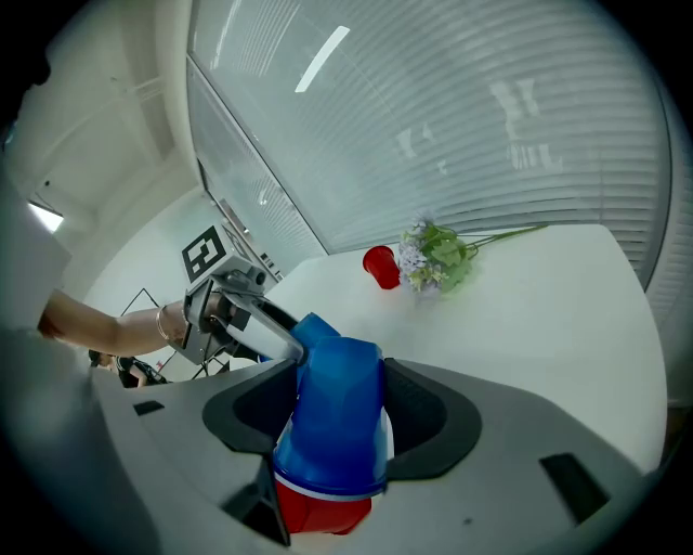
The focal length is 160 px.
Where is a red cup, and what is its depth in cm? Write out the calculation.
Location: (379, 260)
Edge pixels: (369, 249), (398, 283)
Apparent size = √((398 − 369)² + (283 − 249)²) = 45 px
Real size ≈ 9.2 cm
Distance from the camera = focal length × real size / apparent size = 160 × 9.2 / 45 = 32.7 cm
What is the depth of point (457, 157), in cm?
23.5
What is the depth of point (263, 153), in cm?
56.4
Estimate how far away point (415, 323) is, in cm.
22.3
